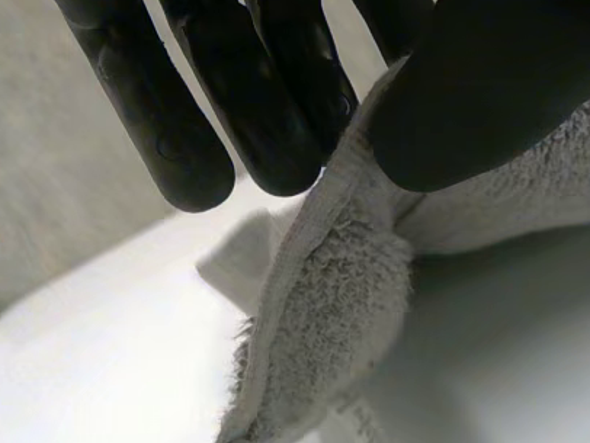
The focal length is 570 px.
> Between point (100, 109) and point (74, 92), how far is it?
[1] 5.3 centimetres
[2] 3.1 centimetres
[2]
> I want the one farther from the camera, point (23, 343) or point (31, 185).
[1] point (23, 343)
[2] point (31, 185)
[2]
> 40 centimetres: is point (34, 260) farther than that from the camera?
[1] Yes
[2] No
[1]
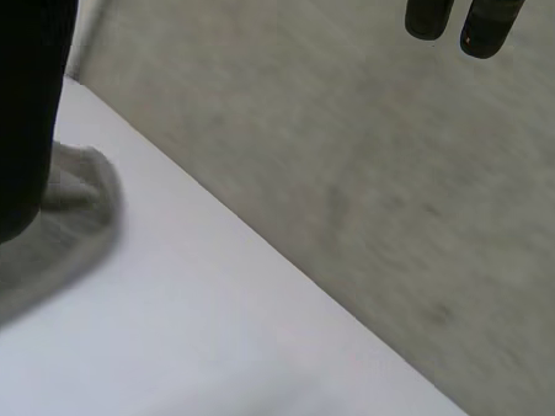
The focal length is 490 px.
> Between point (537, 106) and point (320, 320), how far is it?
[1] 67.6 centimetres
[2] 33.9 centimetres
[2]
> I want the one farther from the camera, point (374, 128) or point (142, 111).
[1] point (374, 128)
[2] point (142, 111)
[2]
> 40 centimetres: is point (537, 106) farther than that from the camera?
[1] No
[2] Yes
[2]
